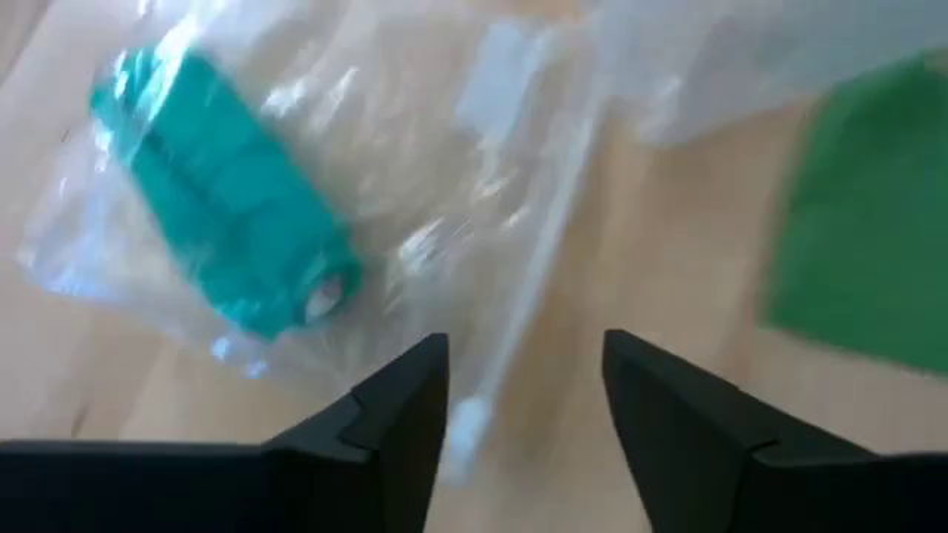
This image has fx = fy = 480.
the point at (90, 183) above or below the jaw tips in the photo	above
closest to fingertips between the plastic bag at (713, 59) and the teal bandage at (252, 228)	the teal bandage
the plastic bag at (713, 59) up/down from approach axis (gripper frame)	up: 6.8 cm
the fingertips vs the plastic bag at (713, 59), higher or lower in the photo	lower
